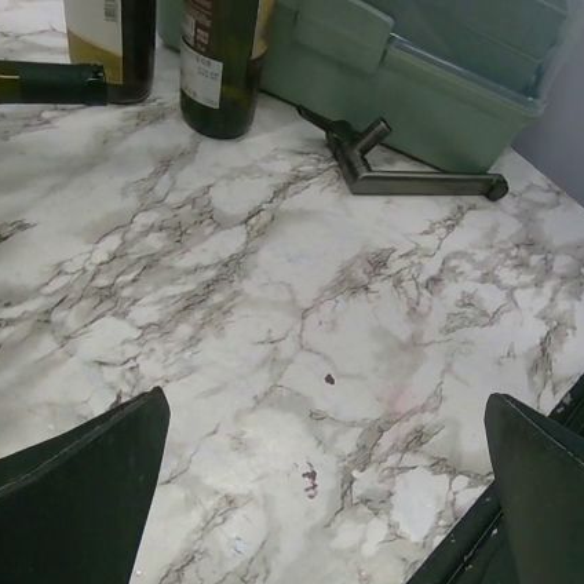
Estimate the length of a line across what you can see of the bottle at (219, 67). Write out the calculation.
Actual size ≈ 7.2 cm
Edge pixels: (182, 65), (260, 70)
Size in the image = sqrt((260 - 182)^2 + (70 - 65)^2) = 78 px
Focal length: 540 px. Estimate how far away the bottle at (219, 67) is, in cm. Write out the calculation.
Depth = focal length * actual size / size in the image = 540 * 7.2 / 78 = 49.8 cm
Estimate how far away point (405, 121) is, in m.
0.574
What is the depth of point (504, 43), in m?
0.511
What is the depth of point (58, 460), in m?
0.095
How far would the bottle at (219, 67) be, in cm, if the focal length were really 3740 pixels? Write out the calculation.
Depth = focal length * actual size / size in the image = 3740 * 7.2 / 78 = 345.2 cm
